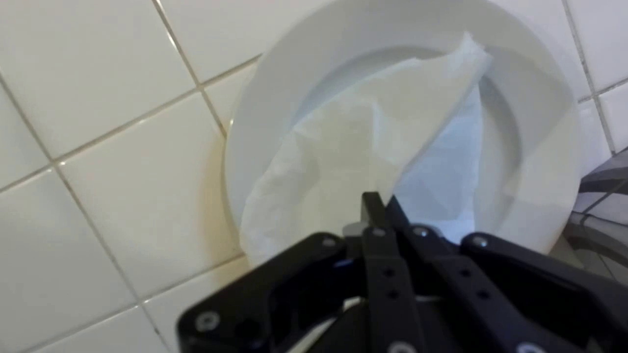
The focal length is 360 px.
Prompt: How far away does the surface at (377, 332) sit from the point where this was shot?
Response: 74 millimetres

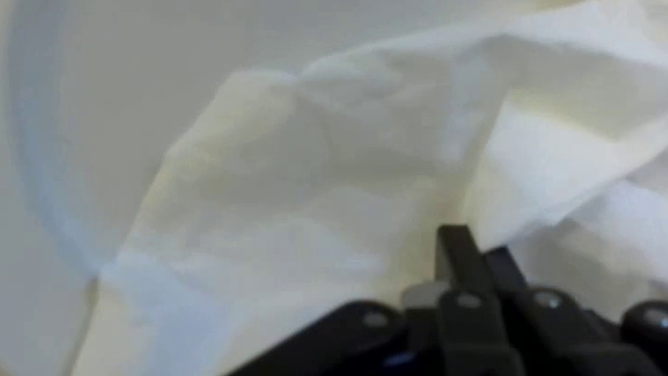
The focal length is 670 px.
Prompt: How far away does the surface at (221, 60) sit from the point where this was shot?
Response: 177 millimetres

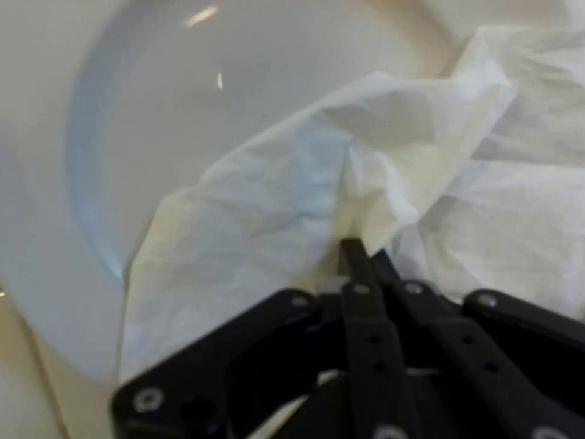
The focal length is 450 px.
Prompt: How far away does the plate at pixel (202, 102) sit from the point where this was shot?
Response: 163 millimetres

